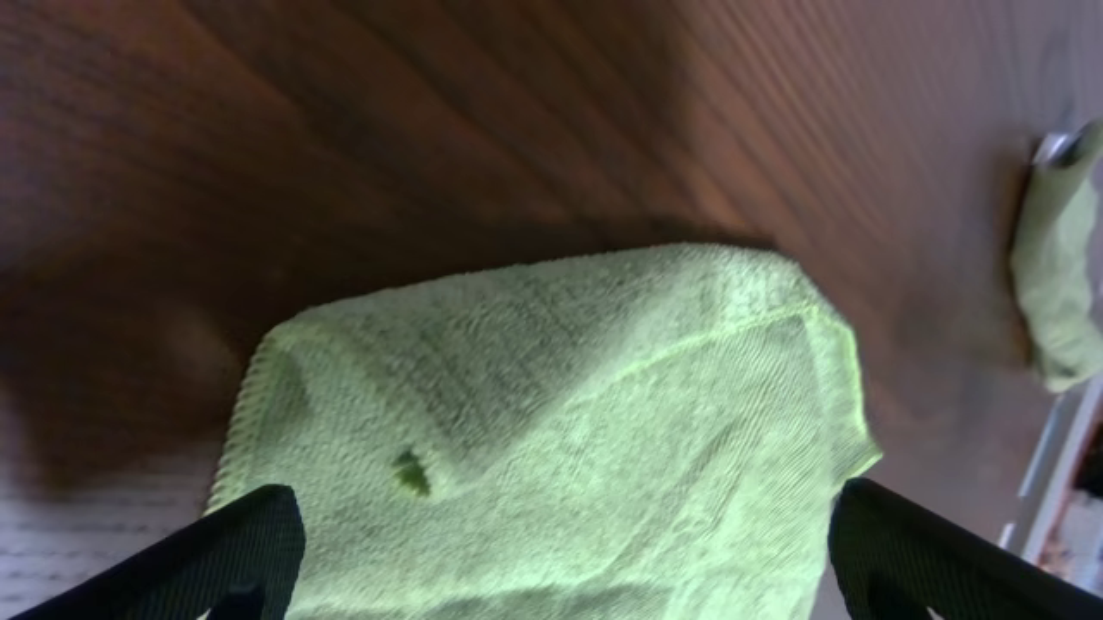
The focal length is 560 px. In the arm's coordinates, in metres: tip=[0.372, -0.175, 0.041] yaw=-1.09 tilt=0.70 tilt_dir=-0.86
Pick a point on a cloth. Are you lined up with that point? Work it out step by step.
Cloth: at (560, 436)
Going straight down, the gripper lands at: (483, 456)
Gap right in the picture ≈ 0.041 m
Gap up in the picture ≈ -0.021 m (measured parallel to the ground, though from here the point appears above the landing spot)
Picture right, in the arm's axes = (cos(yaw), sin(yaw)) = (cos(-1.09), sin(-1.09)) = (0.462, -0.887)
Picture up, in the arm's axes = (-sin(yaw), cos(yaw)) = (0.887, 0.462)
Move = gap right × picture right + gap up × picture up = 0.041 × (0.462, -0.887) + (-0.021) × (0.887, 0.462) = (0.000, -0.046) m
Goal = tip + move = (0.372, -0.175) + (0.000, -0.046) = (0.372, -0.221) m
Length of the move = √(0.000² + (-0.046)²) = 0.046 m
Lined up (within 0.02 m)? 0.046 ≥ 0.02, so no
